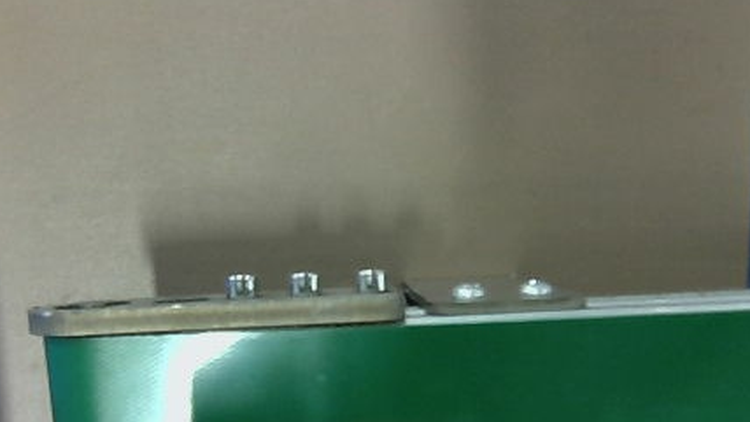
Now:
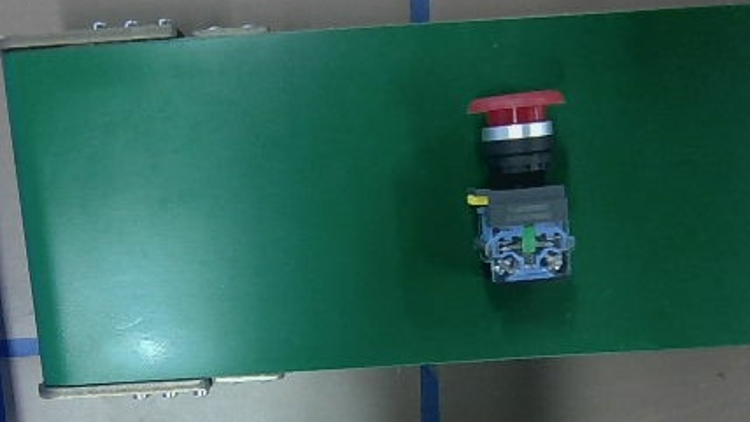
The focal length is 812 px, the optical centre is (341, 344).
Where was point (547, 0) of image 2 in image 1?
out of view
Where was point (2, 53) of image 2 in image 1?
[45, 337]
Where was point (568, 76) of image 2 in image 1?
out of view
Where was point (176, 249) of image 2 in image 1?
out of view
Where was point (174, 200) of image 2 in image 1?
out of view
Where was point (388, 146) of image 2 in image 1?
out of view
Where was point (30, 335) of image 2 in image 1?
out of view
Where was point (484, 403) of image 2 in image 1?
out of view
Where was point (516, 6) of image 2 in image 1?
out of view
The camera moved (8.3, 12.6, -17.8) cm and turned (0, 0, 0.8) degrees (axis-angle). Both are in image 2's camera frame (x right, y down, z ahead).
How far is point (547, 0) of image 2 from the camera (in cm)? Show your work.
Same point in image 1: out of view, so can't triangulate
Depth by eye ≈ 41.3 cm
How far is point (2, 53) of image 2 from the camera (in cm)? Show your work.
Same point in image 1: (45, 337)
Lens distortion: small
Corrected for the turn = (45, 337) rotated by (0, 0, -0.8) degrees = (45, 341)
Shift in y = 341 − 53 = 288 px
Pixels from centre = 341 − 344 = -3 px
Depth = (focal length × move down − pixels from centre × move ahead) ÷ shift = (812 × 12.6 − (-3) × (-17.8)) ÷ 288 = (10231.2 − 53.4) ÷ 288 = 10177.8 ÷ 288 = 35.3 cm
